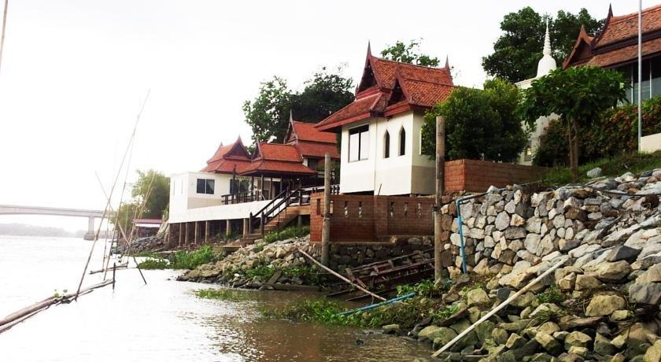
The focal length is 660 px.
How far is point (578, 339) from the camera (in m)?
8.789
